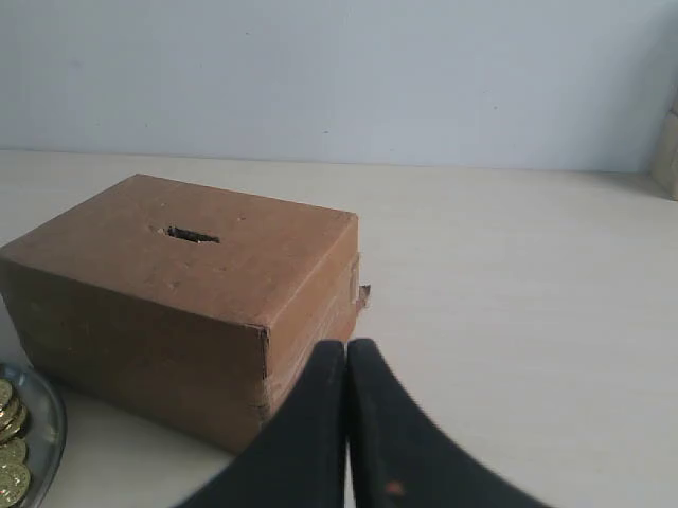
Compared with the fingertips, the box @ x=179, y=296 sits off to the side by 9 cm left.
To be level with the box @ x=179, y=296, the gripper must still advance 16 cm.
